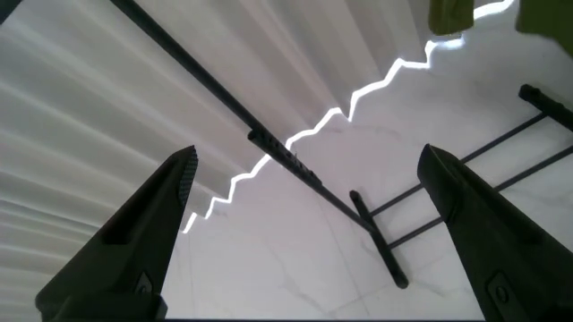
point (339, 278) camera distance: 1084 mm
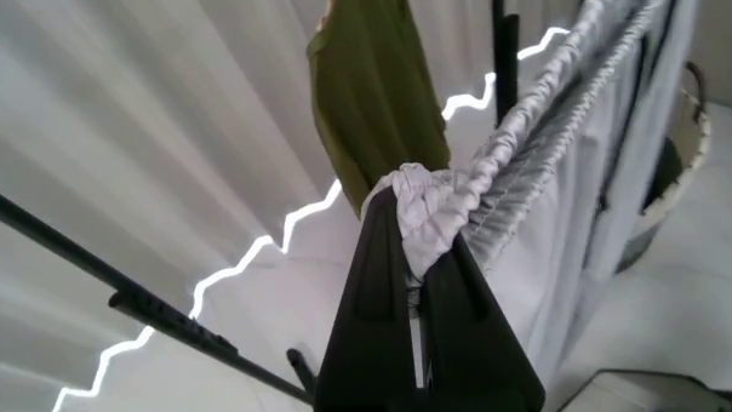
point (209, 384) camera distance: 1200 mm
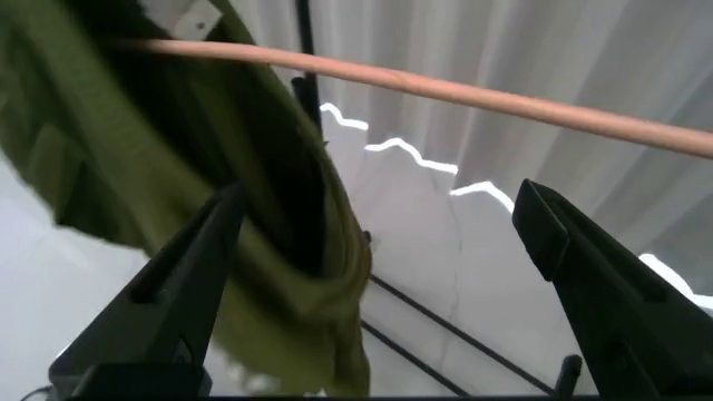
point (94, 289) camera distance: 1109 mm
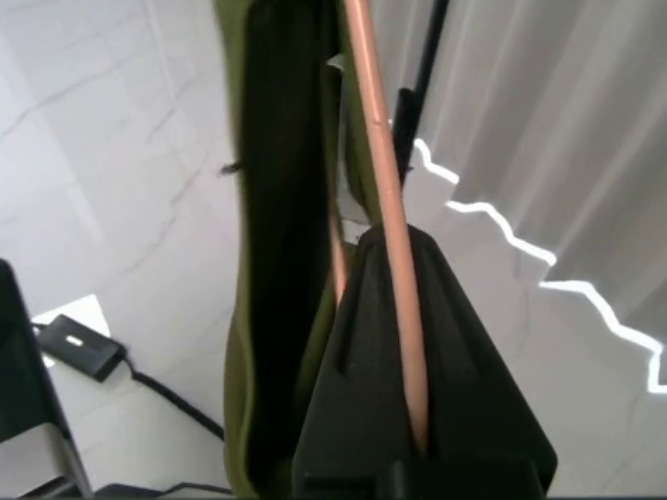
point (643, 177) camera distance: 1050 mm
